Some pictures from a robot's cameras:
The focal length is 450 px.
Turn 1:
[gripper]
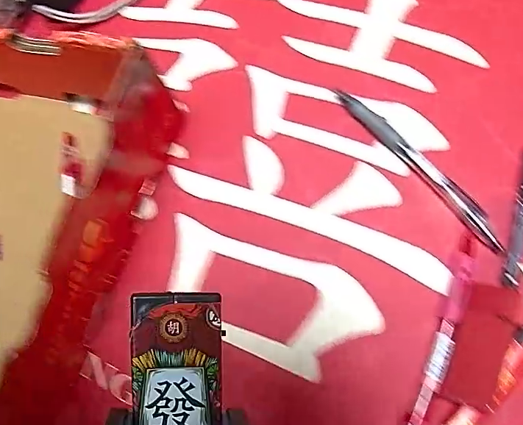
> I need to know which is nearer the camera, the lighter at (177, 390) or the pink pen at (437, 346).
lighter
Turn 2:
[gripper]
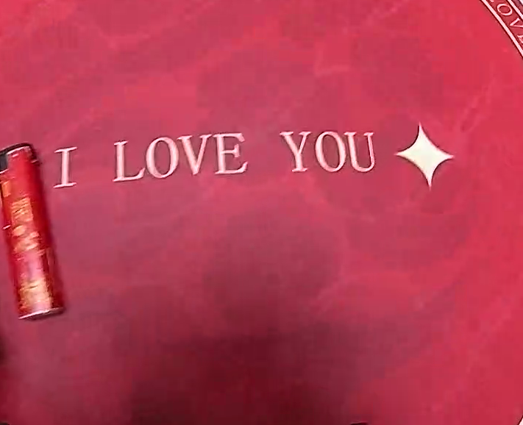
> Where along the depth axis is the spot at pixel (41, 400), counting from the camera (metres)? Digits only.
0.164
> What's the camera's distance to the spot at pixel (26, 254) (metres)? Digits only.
0.170
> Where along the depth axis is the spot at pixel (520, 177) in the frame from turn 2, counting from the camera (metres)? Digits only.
0.207
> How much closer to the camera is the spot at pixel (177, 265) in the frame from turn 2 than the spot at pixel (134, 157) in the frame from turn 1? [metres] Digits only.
0.063
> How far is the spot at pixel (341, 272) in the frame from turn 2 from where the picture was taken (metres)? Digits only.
0.187
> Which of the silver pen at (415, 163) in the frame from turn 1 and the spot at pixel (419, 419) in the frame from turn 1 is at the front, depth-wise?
spot at pixel (419, 419) in the frame from turn 1
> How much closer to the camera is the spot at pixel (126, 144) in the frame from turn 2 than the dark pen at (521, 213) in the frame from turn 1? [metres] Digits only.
0.061
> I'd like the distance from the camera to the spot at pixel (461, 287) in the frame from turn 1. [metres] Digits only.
0.243
